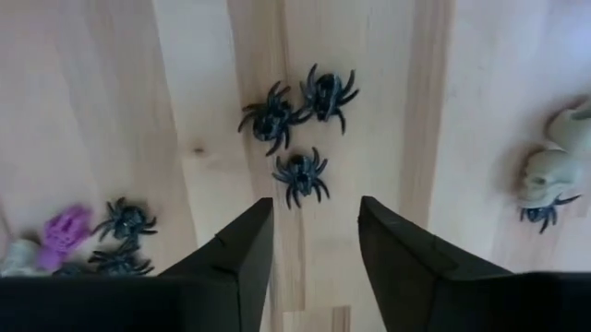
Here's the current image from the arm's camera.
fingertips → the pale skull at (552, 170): 0.130 m
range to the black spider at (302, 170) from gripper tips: 0.047 m
